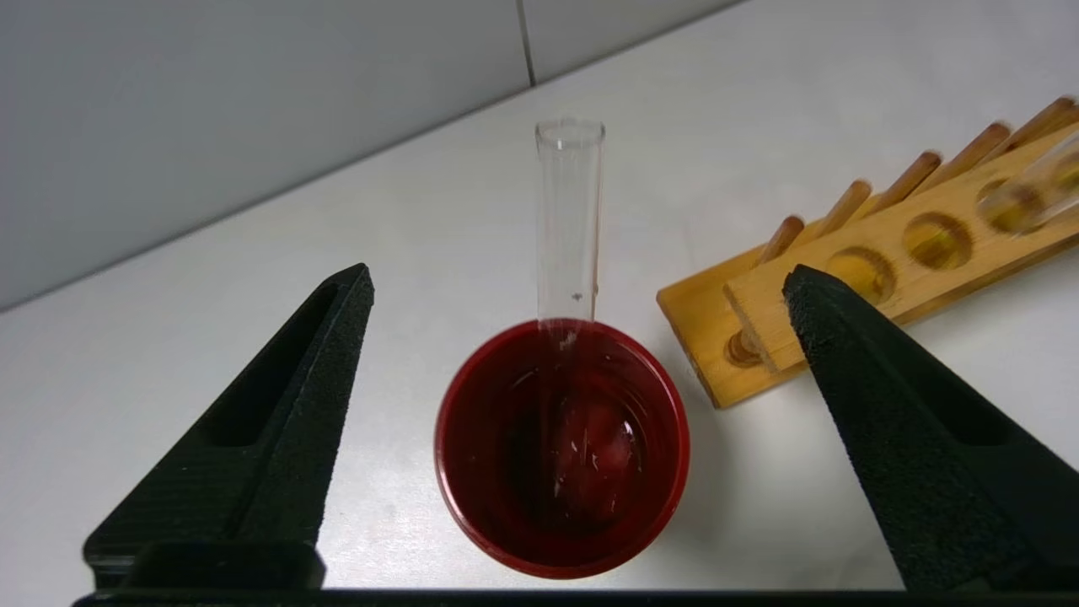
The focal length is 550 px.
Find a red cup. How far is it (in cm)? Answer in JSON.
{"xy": [560, 428], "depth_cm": 25.7}
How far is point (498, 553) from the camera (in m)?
0.168
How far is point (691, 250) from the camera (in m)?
0.291
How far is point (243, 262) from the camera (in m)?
0.324
